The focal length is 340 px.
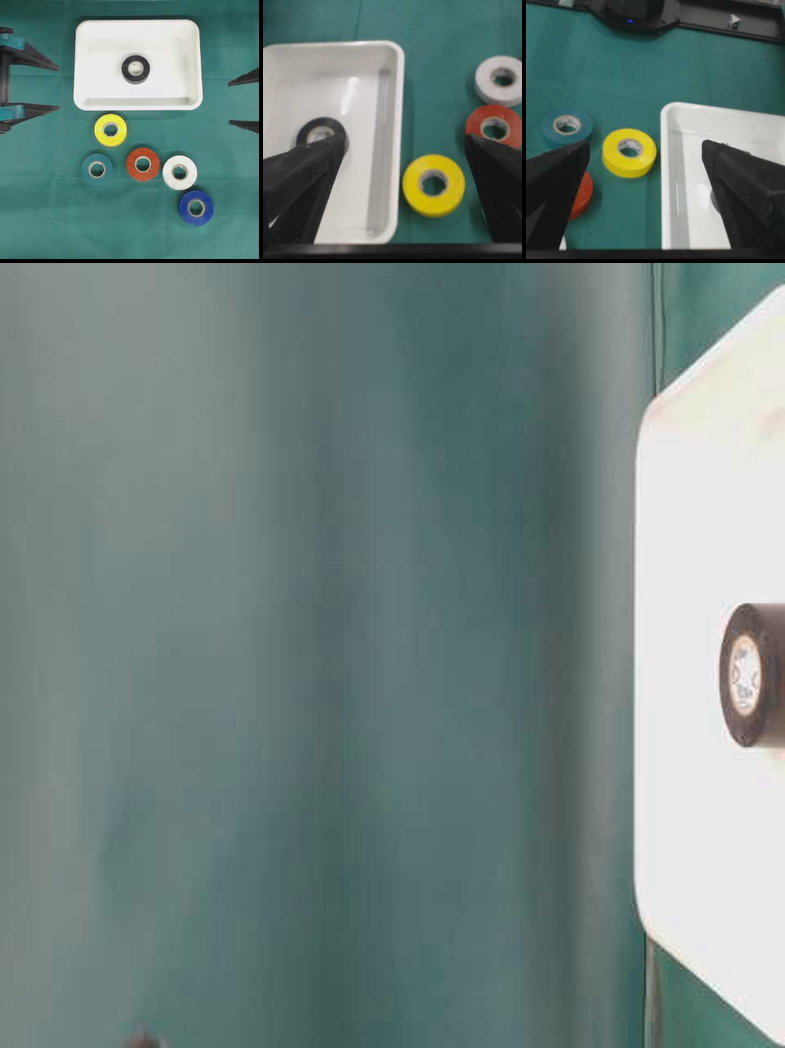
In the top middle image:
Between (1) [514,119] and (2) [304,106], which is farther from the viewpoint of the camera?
(2) [304,106]

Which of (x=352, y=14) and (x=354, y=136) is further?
(x=352, y=14)

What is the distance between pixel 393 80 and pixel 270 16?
0.28m

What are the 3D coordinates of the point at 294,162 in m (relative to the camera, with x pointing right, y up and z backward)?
(-0.033, -0.011, -0.116)

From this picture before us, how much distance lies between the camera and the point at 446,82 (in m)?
0.50

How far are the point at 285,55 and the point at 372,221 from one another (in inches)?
11.04

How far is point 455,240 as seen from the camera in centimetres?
39.5

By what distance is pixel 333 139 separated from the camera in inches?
5.85

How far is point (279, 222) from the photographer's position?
129mm

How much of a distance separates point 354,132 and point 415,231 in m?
0.16

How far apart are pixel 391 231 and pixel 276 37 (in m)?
0.39

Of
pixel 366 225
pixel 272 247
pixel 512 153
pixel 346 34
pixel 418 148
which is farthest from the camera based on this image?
pixel 346 34

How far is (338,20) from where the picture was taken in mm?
583

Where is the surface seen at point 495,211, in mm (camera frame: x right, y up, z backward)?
(40, -31, -131)

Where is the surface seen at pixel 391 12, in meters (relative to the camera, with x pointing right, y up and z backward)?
(-0.001, 0.199, -0.580)

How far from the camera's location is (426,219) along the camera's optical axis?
0.41 meters

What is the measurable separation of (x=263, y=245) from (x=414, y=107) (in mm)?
406

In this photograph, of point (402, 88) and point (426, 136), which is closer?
point (426, 136)

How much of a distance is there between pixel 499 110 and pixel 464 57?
0.376 ft

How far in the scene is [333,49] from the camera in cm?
50.4

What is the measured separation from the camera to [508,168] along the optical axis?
11.3 cm

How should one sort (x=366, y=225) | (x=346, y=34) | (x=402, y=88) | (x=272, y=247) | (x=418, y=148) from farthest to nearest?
(x=346, y=34)
(x=402, y=88)
(x=418, y=148)
(x=366, y=225)
(x=272, y=247)

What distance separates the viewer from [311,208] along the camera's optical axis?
132 millimetres
